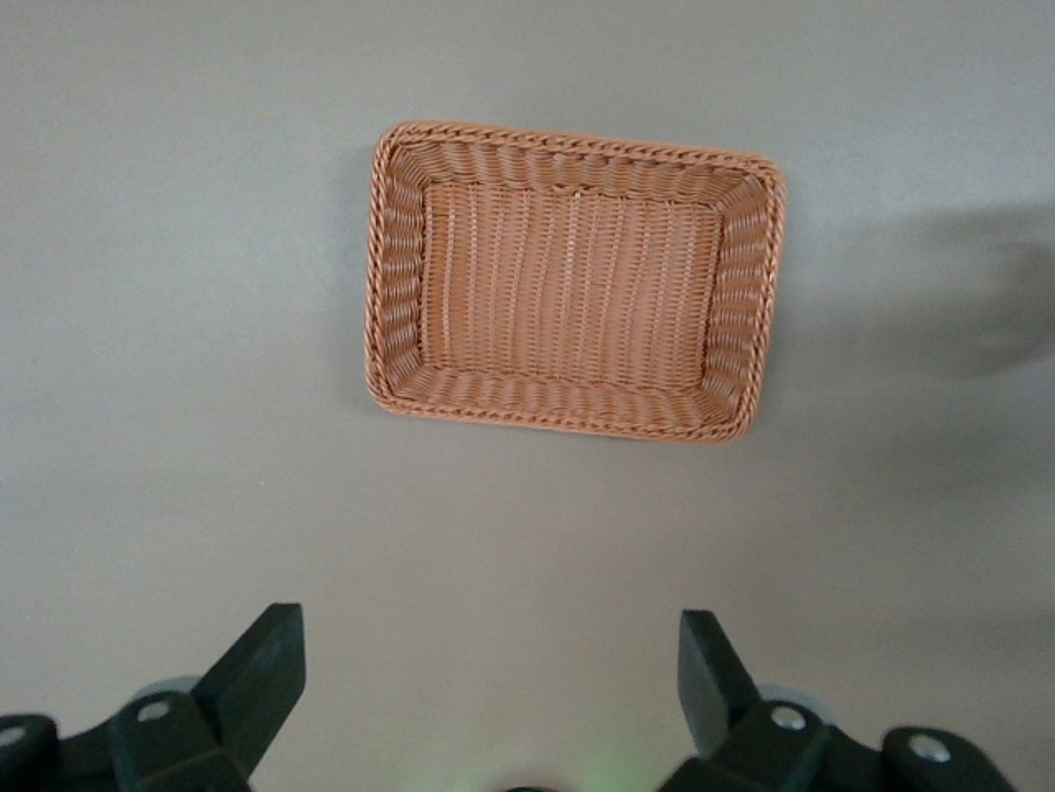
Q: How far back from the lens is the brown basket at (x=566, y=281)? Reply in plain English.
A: The brown basket at (x=566, y=281) appears at a camera distance of 602 mm.
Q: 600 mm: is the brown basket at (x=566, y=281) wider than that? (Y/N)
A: N
